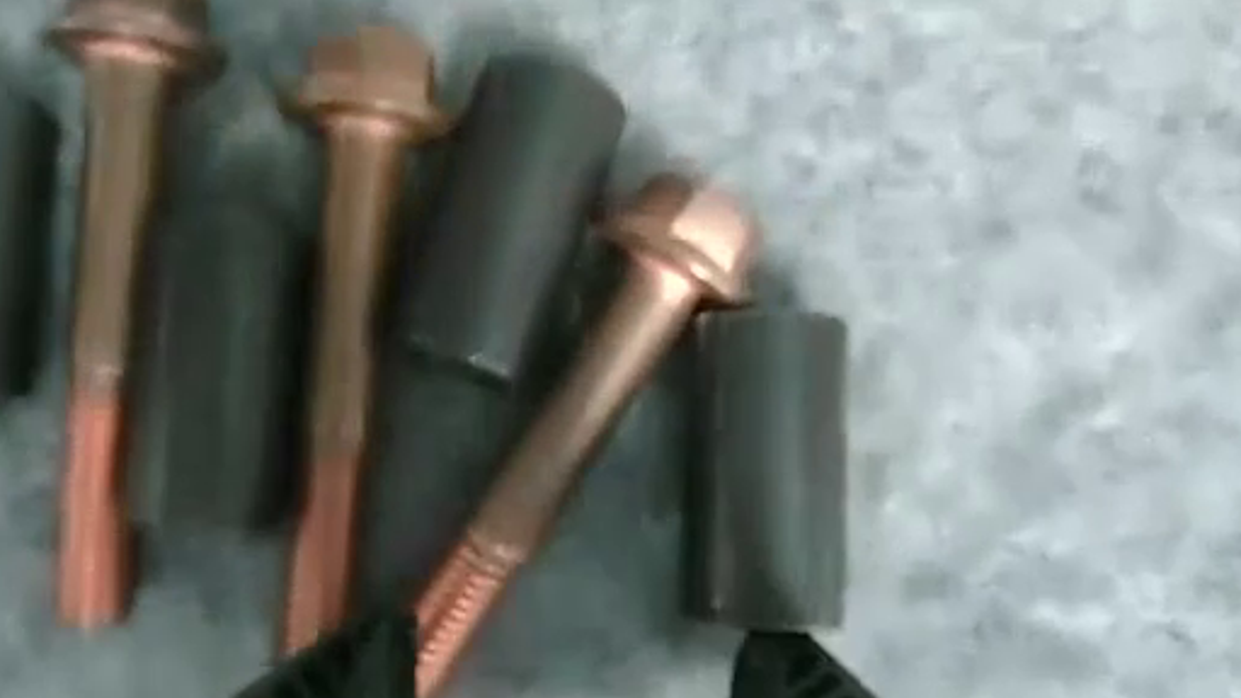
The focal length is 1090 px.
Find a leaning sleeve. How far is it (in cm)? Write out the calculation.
Location: (510, 192)
Opposite edges: (444, 359), (571, 63)
Size in the image = √((571 − 444)² + (359 − 63)²) = 322 px
Real size ≈ 3.5 cm
Distance from the camera = focal length × real size / size in the image = 1090 × 3.5 / 322 = 11.8 cm
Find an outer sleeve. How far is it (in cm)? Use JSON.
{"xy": [764, 471], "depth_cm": 11.4}
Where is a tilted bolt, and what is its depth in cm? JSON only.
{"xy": [595, 398], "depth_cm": 12.0}
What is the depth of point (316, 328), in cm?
12.2
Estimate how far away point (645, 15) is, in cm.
13.1
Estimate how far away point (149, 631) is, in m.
0.129
